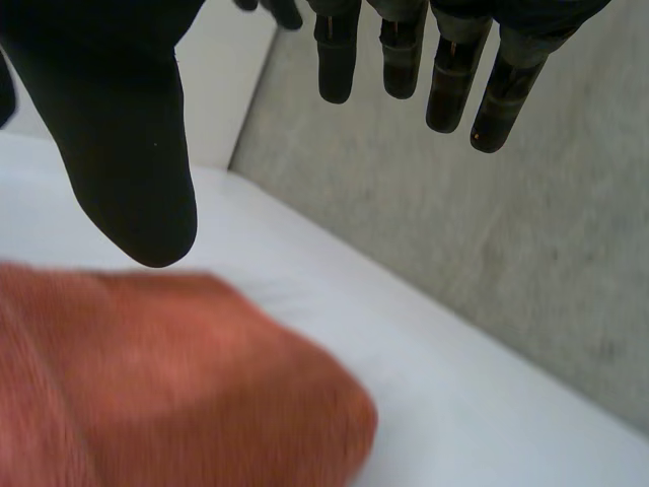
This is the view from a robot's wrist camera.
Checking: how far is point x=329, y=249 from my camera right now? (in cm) 67.3 cm.
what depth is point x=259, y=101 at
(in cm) 88.7 cm.
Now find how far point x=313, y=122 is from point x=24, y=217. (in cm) 53.7 cm.
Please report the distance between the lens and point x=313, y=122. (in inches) 31.3 in.
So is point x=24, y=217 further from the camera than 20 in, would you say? No.
